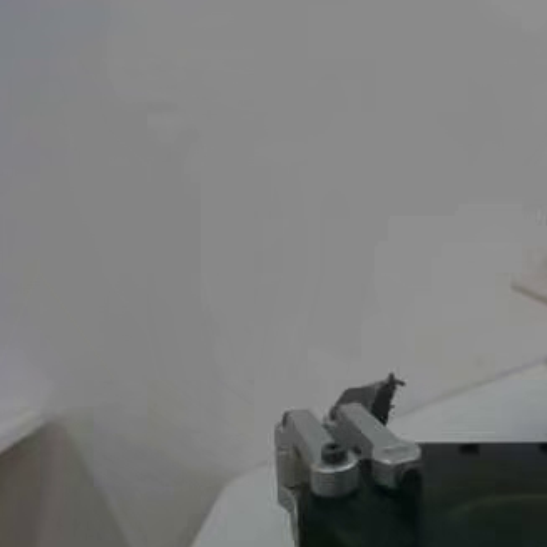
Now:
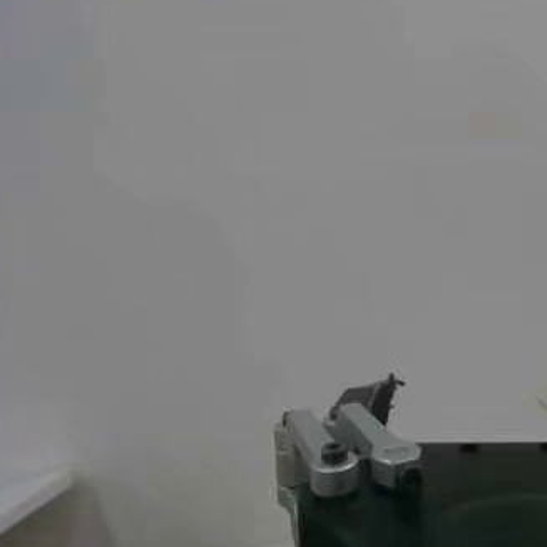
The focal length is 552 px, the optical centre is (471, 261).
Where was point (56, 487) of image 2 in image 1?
[28, 427]
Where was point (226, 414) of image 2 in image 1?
[198, 345]
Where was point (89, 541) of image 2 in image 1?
[70, 478]
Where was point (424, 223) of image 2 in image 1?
[385, 141]
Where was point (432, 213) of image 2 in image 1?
[393, 130]
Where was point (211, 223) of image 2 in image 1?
[163, 150]
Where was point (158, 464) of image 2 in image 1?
[132, 399]
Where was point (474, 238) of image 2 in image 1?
[437, 155]
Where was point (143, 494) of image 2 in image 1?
[120, 430]
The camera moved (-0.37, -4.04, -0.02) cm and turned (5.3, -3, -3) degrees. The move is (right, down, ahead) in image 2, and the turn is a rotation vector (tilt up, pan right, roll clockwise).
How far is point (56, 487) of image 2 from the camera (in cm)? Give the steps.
In image 1: (28, 427)
Lens distortion: too large to triangulate
Depth by eye ≈ 64.4 cm
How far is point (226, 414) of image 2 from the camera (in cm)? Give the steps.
In image 1: (198, 345)
Lens distortion: small
Corrected for the turn = (198, 345) rotated by (-5.3, 3, 3) degrees = (224, 382)
Parallax in y = 382 − 414 = -32 px
Pixels from centre = 382 − 261 = 121 px
Depth = (focal length × move down − pixels from centre × move ahead) ÷ parallax = (552 × (-4.04) − 121 × (-0.02)) ÷ (-32) = (-2230.08 − (-2.42)) ÷ (-32) = -2227.66 ÷ (-32) = 69.6 cm
